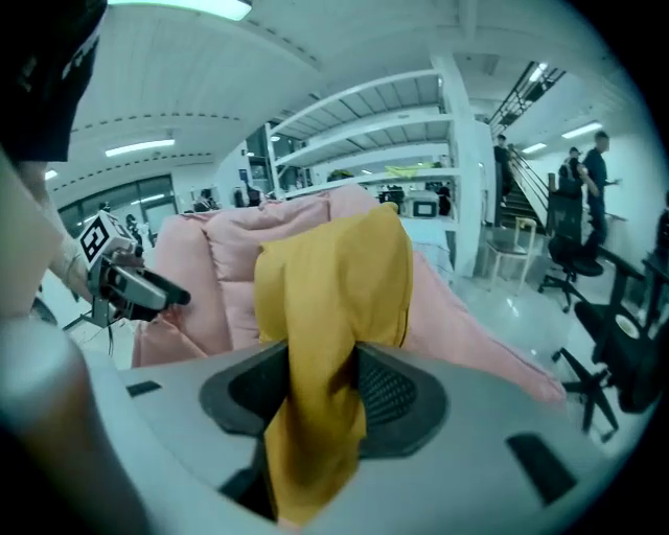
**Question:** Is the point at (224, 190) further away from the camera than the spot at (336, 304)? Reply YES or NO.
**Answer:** YES

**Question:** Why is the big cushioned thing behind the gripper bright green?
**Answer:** It isn't green; it's pink.

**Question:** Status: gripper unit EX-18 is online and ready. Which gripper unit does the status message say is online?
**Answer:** The status message says unit EX-18 is online.

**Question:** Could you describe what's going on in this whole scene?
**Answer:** A gripper is working in front of a soft pink piece of furniture in a large, bright indoor space, with another gripper-like device bearing a black-and-white marker on the left. Tall white shelving stands in the background. On the right there are office chairs, a staircase and a few people standing around.

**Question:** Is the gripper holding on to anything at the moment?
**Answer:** Yes, it is holding a piece of yellow fabric between its jaws.

